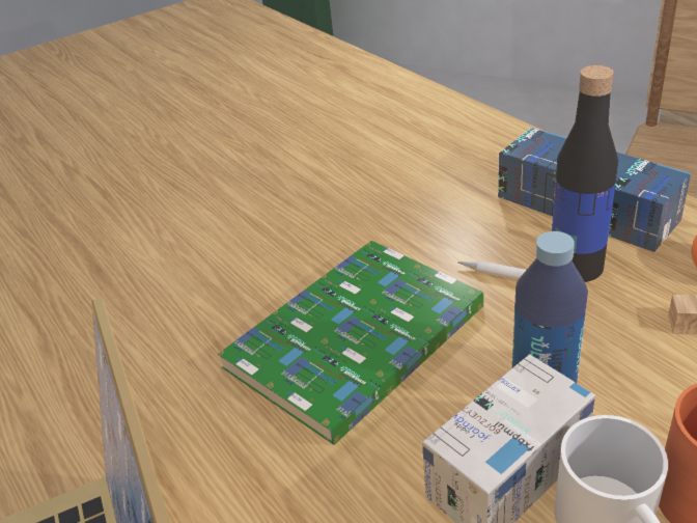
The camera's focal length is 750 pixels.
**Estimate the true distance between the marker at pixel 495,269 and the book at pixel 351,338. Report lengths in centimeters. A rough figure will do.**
19 centimeters

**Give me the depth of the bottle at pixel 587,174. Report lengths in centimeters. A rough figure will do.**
73 centimeters

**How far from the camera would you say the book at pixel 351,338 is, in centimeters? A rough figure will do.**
75 centimeters

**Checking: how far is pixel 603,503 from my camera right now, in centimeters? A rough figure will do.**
52 centimeters

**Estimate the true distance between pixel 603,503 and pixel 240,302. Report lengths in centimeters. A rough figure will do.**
46 centimeters

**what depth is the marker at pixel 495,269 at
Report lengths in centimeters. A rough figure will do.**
83 centimeters

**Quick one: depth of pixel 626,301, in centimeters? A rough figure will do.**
78 centimeters

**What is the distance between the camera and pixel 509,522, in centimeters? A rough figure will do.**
59 centimeters

